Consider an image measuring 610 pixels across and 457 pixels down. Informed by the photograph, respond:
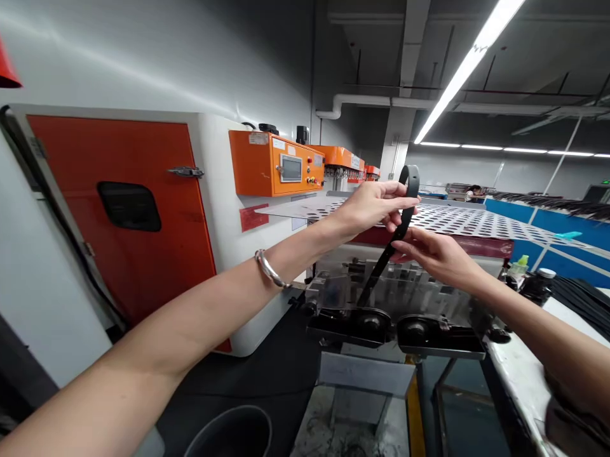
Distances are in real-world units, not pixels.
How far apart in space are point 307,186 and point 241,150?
0.415 m

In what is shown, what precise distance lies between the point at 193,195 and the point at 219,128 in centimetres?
34.9

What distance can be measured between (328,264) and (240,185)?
0.694 metres

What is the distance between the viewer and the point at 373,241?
1.169ft

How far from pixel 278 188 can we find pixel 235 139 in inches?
10.60

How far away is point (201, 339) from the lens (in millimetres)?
206

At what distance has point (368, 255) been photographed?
35.5cm

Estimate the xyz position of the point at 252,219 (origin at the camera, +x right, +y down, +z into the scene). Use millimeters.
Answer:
(-234, -55, 1095)

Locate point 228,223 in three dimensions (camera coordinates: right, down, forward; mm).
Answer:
(-308, -30, 1003)

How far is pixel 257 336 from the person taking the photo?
131.8cm

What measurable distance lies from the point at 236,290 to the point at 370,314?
268 millimetres

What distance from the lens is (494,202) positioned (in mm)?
2939

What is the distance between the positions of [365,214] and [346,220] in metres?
0.023

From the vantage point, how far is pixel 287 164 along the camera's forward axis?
929mm

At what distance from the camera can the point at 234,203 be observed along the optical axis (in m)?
0.977

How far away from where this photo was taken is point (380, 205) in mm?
204

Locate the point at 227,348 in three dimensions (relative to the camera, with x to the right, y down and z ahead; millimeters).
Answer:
(-428, 944, 1389)

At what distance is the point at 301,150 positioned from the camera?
3.438 feet
